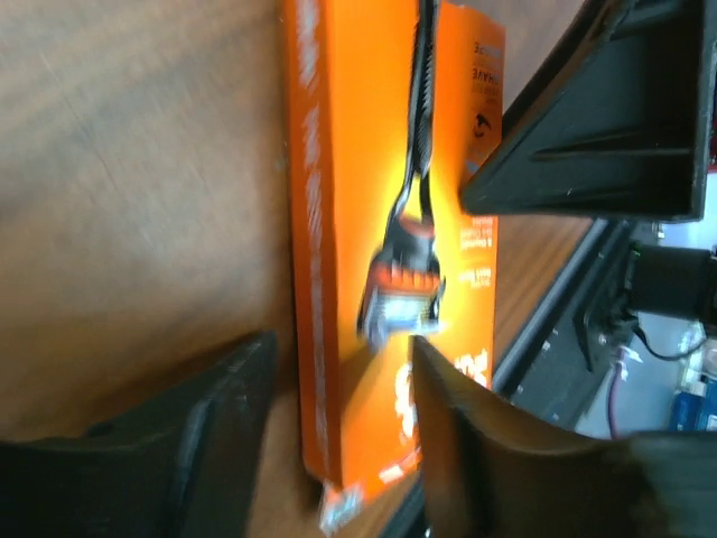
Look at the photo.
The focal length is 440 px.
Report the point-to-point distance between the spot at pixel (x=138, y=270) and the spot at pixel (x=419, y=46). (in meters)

0.118 metres

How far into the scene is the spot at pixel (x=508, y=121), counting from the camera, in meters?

0.195 metres

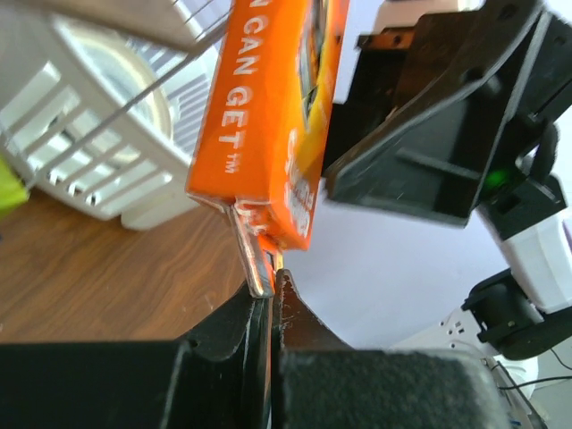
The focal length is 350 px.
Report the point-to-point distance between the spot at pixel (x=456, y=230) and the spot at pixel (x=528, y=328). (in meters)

0.360 metres

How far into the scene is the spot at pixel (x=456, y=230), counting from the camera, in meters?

0.757 metres

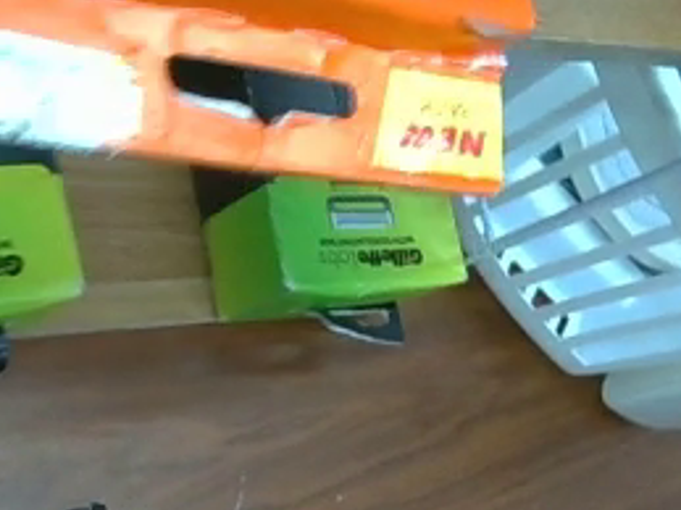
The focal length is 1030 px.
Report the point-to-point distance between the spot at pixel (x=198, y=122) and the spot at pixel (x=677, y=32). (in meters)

0.146 metres

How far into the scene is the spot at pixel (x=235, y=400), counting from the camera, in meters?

0.454 metres

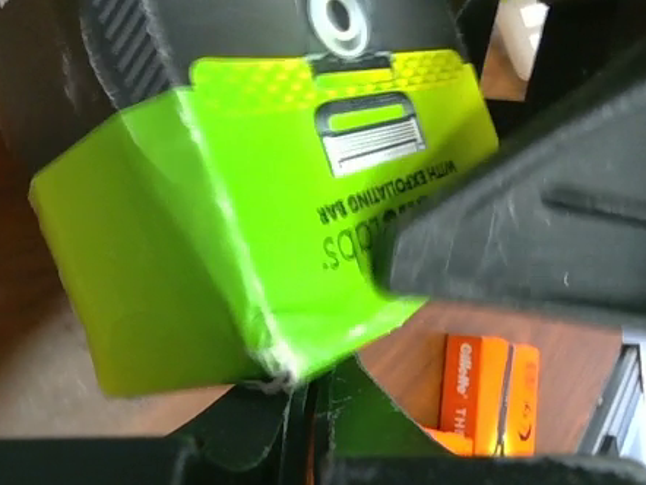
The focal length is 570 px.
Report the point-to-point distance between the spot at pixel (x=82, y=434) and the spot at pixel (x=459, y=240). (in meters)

0.134 metres

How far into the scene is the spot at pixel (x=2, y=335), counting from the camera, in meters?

0.153 metres

